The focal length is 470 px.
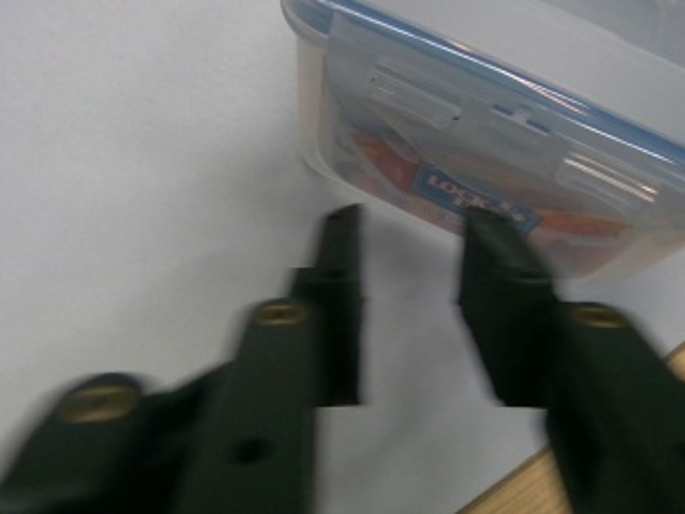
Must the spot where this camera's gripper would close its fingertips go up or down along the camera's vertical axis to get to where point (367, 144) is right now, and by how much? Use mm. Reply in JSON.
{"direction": "up", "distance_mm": 34}

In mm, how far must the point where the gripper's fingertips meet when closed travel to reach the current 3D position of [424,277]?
31

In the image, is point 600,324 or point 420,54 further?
point 420,54

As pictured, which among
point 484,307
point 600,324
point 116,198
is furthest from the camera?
point 116,198

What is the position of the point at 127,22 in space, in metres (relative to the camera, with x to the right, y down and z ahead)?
(-0.077, -0.084, 0.173)

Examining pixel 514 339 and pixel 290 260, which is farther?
pixel 290 260

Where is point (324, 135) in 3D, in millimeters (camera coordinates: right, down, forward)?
(-5, -35, 136)

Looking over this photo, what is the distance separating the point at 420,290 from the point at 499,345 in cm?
5.3

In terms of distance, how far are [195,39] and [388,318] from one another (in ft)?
0.405

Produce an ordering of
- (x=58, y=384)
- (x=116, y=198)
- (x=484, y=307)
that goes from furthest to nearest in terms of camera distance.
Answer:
(x=116, y=198), (x=58, y=384), (x=484, y=307)

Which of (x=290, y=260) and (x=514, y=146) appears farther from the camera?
(x=290, y=260)

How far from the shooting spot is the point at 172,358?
0.405 ft

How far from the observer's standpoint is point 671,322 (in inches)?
5.63

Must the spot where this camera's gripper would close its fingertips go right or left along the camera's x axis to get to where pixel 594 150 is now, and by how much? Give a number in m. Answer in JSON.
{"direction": "right", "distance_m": 0.034}

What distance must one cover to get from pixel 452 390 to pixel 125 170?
117 millimetres

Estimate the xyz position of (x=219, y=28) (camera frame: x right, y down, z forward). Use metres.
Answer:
(-0.045, -0.085, 0.176)

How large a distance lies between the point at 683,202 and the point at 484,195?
0.045 m

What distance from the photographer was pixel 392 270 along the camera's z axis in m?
0.140

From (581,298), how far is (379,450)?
82 millimetres

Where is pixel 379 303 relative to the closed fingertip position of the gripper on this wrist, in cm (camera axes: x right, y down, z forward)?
(-0.8, 1.1, 2.5)

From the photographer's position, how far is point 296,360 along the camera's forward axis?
0.067 metres

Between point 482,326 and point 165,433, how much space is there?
0.198 ft

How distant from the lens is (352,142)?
133 mm

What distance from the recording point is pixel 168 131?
15.4cm

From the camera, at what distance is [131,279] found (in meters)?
0.132

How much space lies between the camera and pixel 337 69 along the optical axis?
106mm

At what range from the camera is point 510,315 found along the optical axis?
82 millimetres
